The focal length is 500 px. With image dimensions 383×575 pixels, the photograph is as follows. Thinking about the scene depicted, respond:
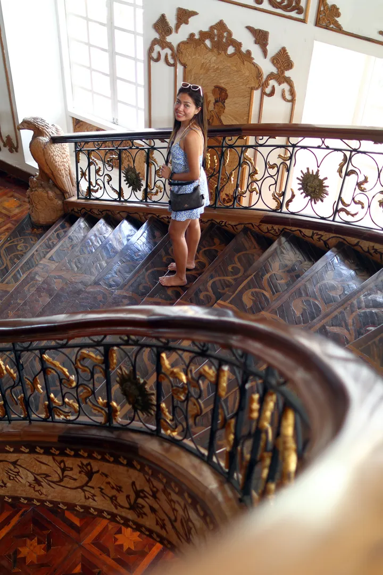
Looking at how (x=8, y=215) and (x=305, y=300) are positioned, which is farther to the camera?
(x=8, y=215)

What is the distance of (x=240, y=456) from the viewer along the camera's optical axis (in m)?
1.80

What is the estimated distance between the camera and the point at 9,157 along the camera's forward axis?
782 centimetres

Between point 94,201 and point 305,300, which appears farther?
point 94,201

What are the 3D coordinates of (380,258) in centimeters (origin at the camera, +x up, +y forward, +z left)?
(22, 374, -141)

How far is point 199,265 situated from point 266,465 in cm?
281

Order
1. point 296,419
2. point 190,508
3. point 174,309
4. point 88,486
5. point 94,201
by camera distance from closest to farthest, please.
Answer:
point 296,419 → point 174,309 → point 190,508 → point 88,486 → point 94,201

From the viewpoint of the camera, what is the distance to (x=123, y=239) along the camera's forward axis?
491cm

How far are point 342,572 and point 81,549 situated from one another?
381cm

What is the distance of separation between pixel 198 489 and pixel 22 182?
644 centimetres

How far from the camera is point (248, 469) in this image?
1.74 m

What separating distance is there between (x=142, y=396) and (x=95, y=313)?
556 millimetres

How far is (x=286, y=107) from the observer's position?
634 centimetres

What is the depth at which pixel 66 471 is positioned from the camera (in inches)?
120

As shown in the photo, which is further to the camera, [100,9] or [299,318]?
[100,9]

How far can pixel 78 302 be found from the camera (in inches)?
163

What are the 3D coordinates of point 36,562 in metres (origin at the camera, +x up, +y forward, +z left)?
(-2.14, 3.88, 1.20)

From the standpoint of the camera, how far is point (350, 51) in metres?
6.30

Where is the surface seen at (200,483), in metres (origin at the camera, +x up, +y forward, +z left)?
(-0.86, 2.18, -0.04)

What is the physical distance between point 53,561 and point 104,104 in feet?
23.4

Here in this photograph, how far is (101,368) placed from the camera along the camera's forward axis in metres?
2.42

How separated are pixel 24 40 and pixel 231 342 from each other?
7300 mm

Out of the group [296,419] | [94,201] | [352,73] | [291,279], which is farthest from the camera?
[352,73]
